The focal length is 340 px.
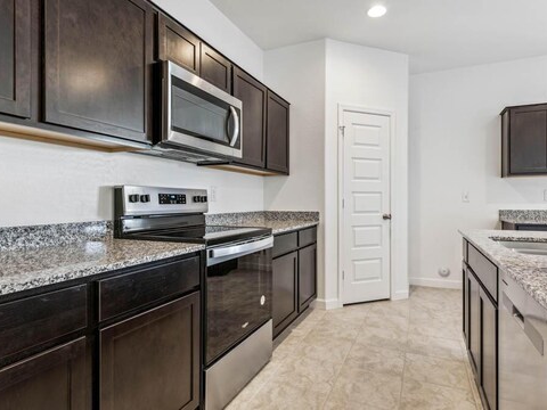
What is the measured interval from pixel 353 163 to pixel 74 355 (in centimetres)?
291

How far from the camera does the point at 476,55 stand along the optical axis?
371 centimetres

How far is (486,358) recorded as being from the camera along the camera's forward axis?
156 cm

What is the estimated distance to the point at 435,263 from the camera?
4.13 meters

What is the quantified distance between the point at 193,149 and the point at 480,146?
3.54 metres

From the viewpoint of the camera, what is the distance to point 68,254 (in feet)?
4.27

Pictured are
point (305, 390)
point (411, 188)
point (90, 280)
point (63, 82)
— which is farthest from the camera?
point (411, 188)

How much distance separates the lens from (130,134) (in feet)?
5.30

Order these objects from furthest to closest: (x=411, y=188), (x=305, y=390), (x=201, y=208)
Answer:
(x=411, y=188) > (x=201, y=208) > (x=305, y=390)

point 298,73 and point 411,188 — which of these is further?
point 411,188

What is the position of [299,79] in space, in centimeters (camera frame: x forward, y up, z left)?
(346, 129, -26)

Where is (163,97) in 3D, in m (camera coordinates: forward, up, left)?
(1.74, 0.55, 0.56)

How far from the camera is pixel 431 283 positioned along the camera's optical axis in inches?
163

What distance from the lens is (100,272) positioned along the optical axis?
43.8 inches

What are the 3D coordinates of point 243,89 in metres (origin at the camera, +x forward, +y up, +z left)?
(2.61, 0.89, 0.23)

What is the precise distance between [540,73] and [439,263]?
2.41 meters

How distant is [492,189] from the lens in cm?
390

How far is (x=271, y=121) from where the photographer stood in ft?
10.1

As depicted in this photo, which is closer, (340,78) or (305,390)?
(305,390)

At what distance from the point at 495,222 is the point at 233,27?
3.56 m

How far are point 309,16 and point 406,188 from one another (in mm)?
1969

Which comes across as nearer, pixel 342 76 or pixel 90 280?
pixel 90 280

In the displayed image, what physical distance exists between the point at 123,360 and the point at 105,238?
2.53 ft
